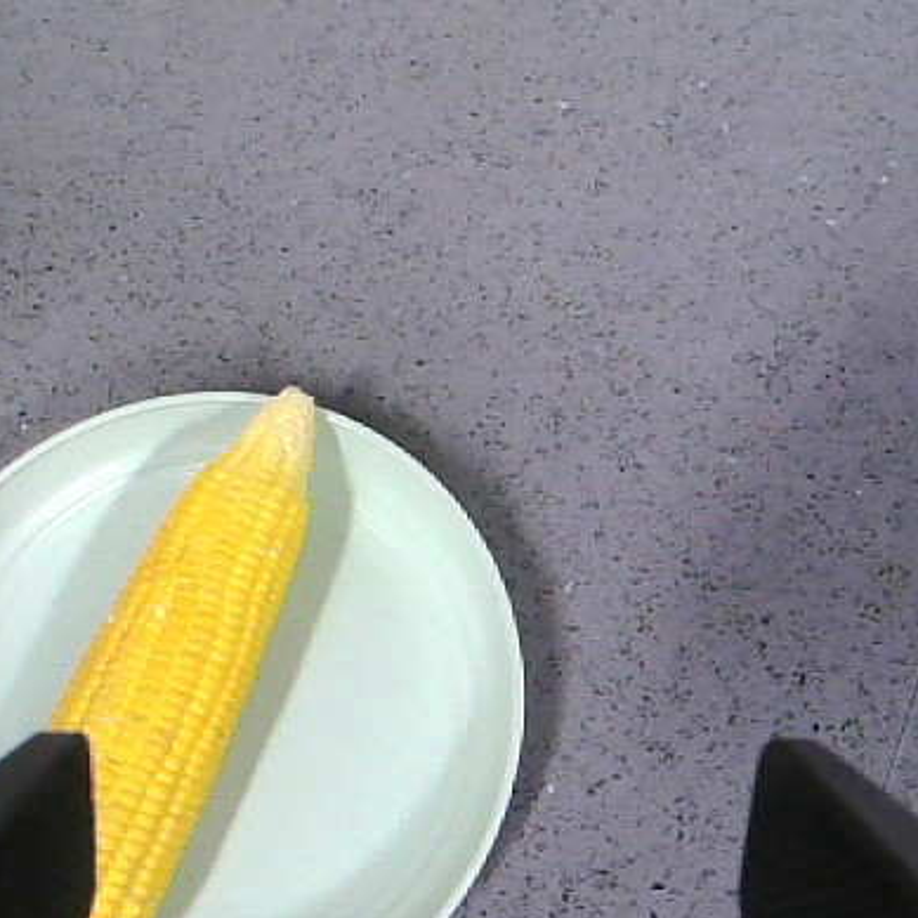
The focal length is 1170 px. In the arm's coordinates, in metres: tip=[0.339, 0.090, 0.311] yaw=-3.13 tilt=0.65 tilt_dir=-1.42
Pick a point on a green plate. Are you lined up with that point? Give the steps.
Green plate: at (359, 803)
Going straight down, the gripper lands at: (494, 848)
Error right in the image ≈ -0.041 m
Error up in the image ≈ 0.012 m
Image right, in the arm's axes = (cos(yaw), sin(yaw)) = (cos(-3.13), sin(-3.13)) = (-1.000, -0.012)
Image up, in the arm's axes = (-sin(yaw), cos(yaw)) = (0.012, -1.000)
Move = error right × image right + error up × image up = -0.041 × (-1.000, -0.012) + 0.012 × (0.012, -1.000) = (0.041, -0.012) m
Goal = tip + move = (0.339, 0.090) + (0.041, -0.012) = (0.380, 0.078) m
Distance to move = √(0.041² + (-0.012)²) = 0.043 m
Lined up (within 0.02 m)? 0.043 ≥ 0.02, so no
